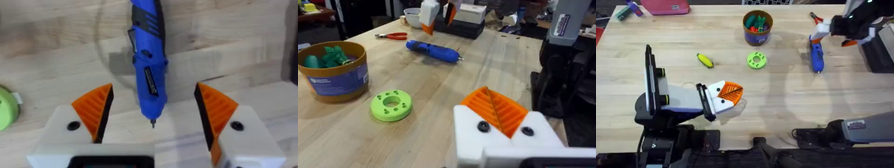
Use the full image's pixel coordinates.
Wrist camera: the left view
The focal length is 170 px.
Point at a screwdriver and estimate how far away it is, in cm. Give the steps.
Pixel: (148, 61)
Edges: (134, 64), (167, 62)
Apparent size = √((167 - 134)² + (64 - 62)²) = 33 px
Physical size ≈ 5.3 cm
Distance from the camera = focal length · physical size / apparent size = 170 · 5.3 / 33 = 27.3 cm
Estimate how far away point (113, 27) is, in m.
0.27
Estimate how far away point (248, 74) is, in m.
0.31
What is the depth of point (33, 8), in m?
0.25
